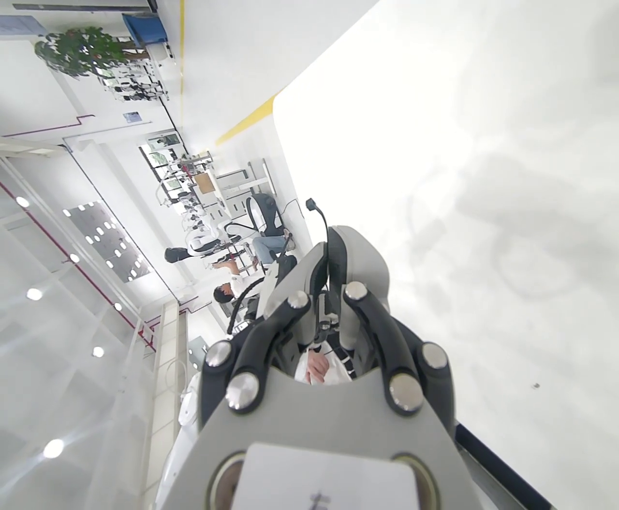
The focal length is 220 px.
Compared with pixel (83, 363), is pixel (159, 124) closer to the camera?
no
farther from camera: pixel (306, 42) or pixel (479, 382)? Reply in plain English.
Depth comparison of pixel (306, 42) and pixel (479, 382): the farther is pixel (306, 42).
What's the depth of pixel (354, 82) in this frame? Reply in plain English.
The distance from the camera to pixel (354, 82) is 25 cm.
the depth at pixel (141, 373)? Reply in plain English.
The scene depth at pixel (141, 373) is 464 cm.
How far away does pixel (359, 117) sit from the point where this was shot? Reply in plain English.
Looking through the camera, pixel (359, 117) is about 27 cm away.
